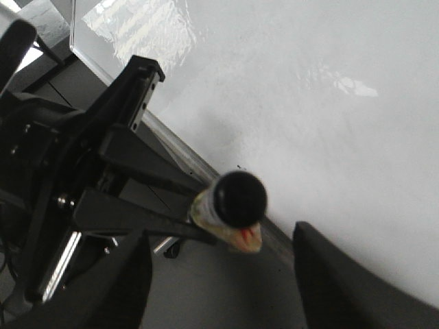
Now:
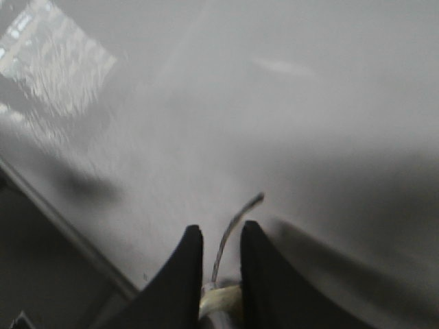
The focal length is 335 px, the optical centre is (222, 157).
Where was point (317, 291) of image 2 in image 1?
on the gripper
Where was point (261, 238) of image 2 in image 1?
on the gripper
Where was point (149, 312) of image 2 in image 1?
on the gripper
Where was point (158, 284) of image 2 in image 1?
on the gripper
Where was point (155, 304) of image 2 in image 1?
on the gripper
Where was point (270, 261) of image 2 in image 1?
on the gripper
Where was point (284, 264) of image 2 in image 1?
on the gripper
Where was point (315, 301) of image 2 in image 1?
on the gripper
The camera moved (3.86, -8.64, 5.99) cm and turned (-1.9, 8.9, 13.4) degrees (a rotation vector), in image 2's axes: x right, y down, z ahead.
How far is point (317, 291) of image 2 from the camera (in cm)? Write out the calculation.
Same point in image 1: it moves with the camera, so can't triangulate
Depth ≈ 7.2 cm
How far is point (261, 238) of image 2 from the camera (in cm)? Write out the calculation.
Same point in image 1: it moves with the camera, so can't triangulate
Depth ≈ 9.9 cm
